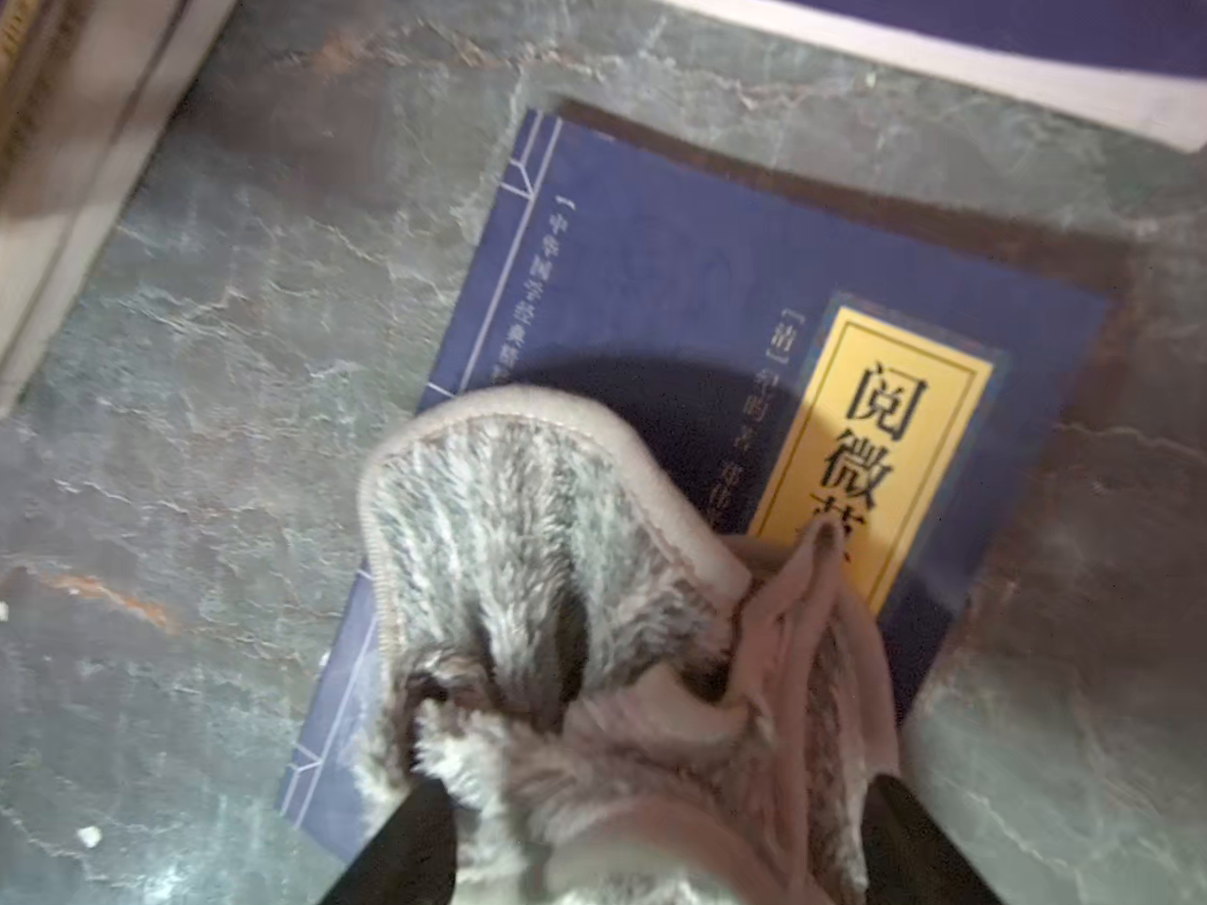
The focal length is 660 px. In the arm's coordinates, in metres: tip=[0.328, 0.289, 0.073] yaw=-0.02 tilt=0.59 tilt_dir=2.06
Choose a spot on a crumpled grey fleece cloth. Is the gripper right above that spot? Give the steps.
Crumpled grey fleece cloth: at (542, 564)
Spot straight below the gripper: (665, 813)
Error right in the image ≈ -0.039 m
Error up in the image ≈ 0.029 m
Image right, in the arm's axes = (cos(yaw), sin(yaw)) = (cos(-0.02), sin(-0.02)) = (1.000, -0.020)
Image up, in the arm's axes = (-sin(yaw), cos(yaw)) = (0.020, 1.000)
Move = error right * image right + error up * image up = -0.039 * (1.000, -0.020) + 0.029 * (0.020, 1.000) = (-0.038, 0.030) m
Target = tip + move = (0.328, 0.289) + (-0.038, 0.030) = (0.290, 0.319) m
Length of the move = sqrt((-0.038)^2 + 0.030^2) = 0.048 m
Lined up (within 0.02 m)? 0.048 >= 0.02, so no
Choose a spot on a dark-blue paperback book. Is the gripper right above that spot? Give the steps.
Dark-blue paperback book: at (643, 277)
Spot straight below the gripper: (665, 813)
Error right in the image ≈ -0.021 m
Error up in the image ≈ 0.091 m
Image right, in the arm's axes = (cos(yaw), sin(yaw)) = (cos(-0.02), sin(-0.02)) = (1.000, -0.020)
Image up, in the arm's axes = (-sin(yaw), cos(yaw)) = (0.020, 1.000)
Move = error right * image right + error up * image up = -0.021 * (1.000, -0.020) + 0.091 * (0.020, 1.000) = (-0.019, 0.091) m
Target = tip + move = (0.328, 0.289) + (-0.019, 0.091) = (0.309, 0.380) m
Length of the move = sqrt((-0.019)^2 + 0.091^2) = 0.093 m
Lined up (within 0.02 m)? 0.093 >= 0.02, so no
